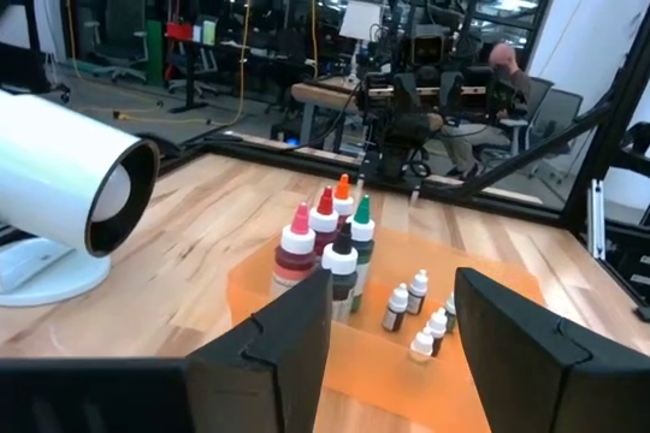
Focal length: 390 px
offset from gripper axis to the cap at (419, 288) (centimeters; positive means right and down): 5.0, 15.4
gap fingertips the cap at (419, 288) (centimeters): 31.4
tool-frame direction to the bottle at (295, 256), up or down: down
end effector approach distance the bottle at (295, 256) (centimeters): 20.6
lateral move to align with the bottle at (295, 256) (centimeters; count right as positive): -6.7
